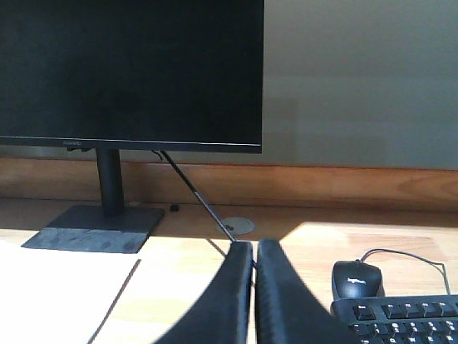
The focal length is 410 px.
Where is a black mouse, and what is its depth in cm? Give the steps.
Pixel: (357, 278)
Endpoints: (331, 280), (381, 277)
Apparent size = sqrt((381 - 331)**2 + (280 - 277)**2) = 50 px
Physical size ~ 5.8 cm
Distance = focal length * physical size / apparent size = 410 * 5.8 / 50 = 47.6 cm
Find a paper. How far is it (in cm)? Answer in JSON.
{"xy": [51, 296], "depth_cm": 49.9}
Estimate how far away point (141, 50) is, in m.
0.544
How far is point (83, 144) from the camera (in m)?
0.587
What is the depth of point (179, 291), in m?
0.523
